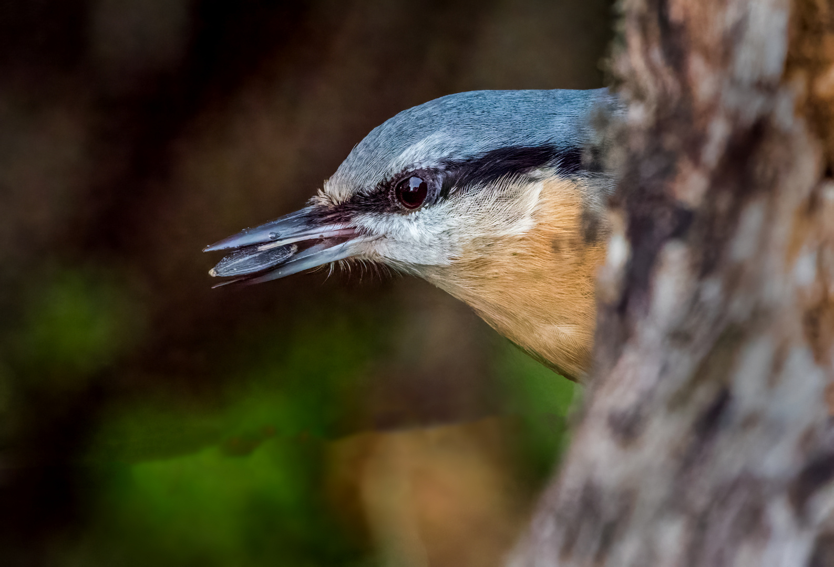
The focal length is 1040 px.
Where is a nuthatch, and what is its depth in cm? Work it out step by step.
Pixel: (465, 212)
Edge pixels: (205, 249), (602, 212)
Apparent size = √((602 − 205)² + (249 − 212)²) = 399 px
Actual size ≈ 4.1 cm
Depth = focal length × actual size ÷ apparent size = 1040 × 4.1 ÷ 399 = 10.7 cm
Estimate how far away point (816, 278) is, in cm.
6.8
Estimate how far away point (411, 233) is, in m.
0.11
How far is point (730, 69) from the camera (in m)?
0.07
